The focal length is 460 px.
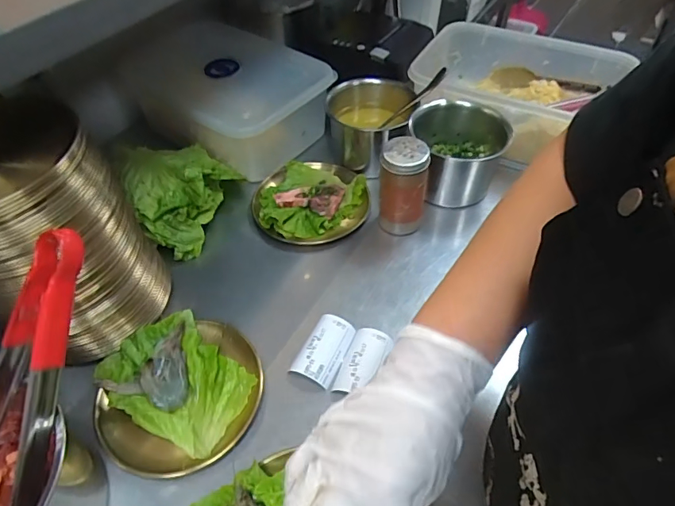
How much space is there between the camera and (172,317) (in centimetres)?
53.1

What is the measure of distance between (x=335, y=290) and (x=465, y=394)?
30.5 cm

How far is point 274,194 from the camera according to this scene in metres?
0.69

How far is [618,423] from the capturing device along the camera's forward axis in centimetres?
16.7

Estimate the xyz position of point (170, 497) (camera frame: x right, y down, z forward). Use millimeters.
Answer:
(-152, 223, 422)

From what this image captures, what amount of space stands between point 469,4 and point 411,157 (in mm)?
827

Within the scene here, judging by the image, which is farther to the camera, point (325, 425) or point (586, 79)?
point (586, 79)

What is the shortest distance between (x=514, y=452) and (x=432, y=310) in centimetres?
9.9

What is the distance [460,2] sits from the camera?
110.6 centimetres

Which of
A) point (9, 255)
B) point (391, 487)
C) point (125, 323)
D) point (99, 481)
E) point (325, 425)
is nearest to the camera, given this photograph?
point (391, 487)

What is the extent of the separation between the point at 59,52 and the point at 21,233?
168 mm

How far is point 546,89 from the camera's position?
28.41 inches

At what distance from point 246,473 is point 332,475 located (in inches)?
5.12

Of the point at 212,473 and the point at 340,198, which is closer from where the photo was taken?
the point at 212,473

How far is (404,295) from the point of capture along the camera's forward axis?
0.57 metres

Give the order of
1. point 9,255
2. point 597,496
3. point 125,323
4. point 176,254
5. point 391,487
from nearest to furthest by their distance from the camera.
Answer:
point 597,496
point 391,487
point 9,255
point 125,323
point 176,254

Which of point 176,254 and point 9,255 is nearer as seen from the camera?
point 9,255

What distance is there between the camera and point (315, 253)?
61.9 cm

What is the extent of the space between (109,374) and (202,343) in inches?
3.87

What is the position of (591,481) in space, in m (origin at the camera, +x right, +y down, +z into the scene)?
(0.095, 0.086, 0.174)

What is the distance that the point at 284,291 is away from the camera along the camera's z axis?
0.58 metres

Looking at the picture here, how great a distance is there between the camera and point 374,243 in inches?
24.75

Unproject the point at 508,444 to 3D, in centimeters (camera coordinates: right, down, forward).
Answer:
(9.6, 10.8, 26.1)
